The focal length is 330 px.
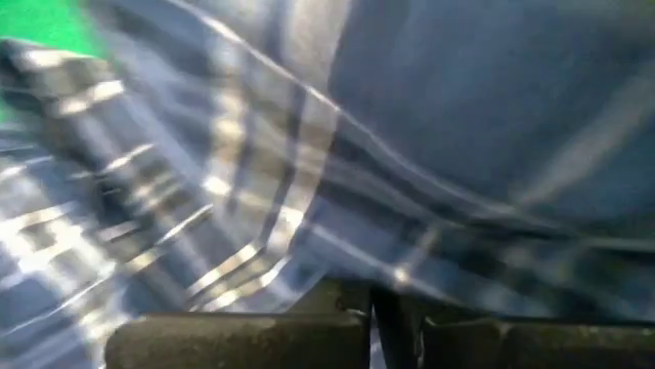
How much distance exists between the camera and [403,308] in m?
0.069

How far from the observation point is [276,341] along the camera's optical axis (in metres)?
0.035

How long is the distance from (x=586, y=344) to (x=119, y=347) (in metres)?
0.050

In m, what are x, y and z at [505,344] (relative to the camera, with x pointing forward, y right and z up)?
(0.035, 0.018, -0.017)

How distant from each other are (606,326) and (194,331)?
0.141 ft

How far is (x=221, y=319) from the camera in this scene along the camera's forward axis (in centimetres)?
3.5

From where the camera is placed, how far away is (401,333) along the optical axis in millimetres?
69

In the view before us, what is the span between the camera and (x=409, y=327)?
0.208 feet

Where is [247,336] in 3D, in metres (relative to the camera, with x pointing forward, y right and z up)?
(0.035, -0.009, -0.016)

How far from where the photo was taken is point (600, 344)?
1.34 inches

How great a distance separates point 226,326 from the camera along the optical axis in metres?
0.035

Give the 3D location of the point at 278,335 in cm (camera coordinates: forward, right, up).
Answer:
(3.5, -0.5, -1.6)

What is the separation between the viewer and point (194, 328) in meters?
0.035

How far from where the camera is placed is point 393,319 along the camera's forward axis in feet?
0.247
